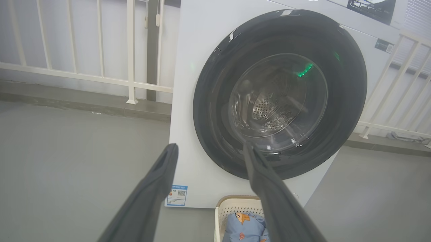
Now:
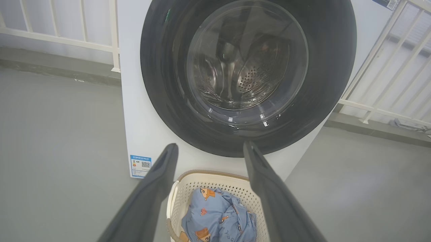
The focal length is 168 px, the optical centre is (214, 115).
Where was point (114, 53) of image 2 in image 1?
[130, 86]
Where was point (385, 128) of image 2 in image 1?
[384, 142]
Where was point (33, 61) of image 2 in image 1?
[49, 96]
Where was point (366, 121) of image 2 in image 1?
[366, 136]
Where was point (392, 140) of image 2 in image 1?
[392, 153]
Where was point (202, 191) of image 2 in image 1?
[237, 215]
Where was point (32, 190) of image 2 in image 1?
[70, 227]
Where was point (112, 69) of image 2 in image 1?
[127, 101]
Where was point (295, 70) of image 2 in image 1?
[316, 102]
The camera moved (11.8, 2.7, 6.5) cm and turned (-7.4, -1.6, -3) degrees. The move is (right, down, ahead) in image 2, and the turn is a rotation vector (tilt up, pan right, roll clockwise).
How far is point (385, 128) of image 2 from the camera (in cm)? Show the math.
Same point in image 1: (384, 142)
Lens distortion: too large to triangulate
Depth by eye ≈ 138.3 cm
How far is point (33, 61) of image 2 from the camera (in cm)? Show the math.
Same point in image 1: (49, 96)
Lens distortion: too large to triangulate
Depth by eye ≈ 109.8 cm
